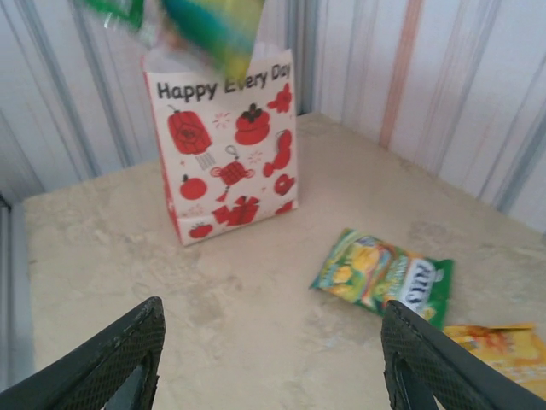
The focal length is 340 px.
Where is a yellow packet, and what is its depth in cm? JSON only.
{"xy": [504, 346], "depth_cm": 36.8}
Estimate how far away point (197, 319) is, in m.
0.425
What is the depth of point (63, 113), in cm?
65.8
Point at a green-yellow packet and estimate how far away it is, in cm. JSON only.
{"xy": [384, 273], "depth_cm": 43.7}
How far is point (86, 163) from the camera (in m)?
0.732
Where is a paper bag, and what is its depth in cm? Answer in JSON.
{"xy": [226, 146], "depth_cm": 44.3}
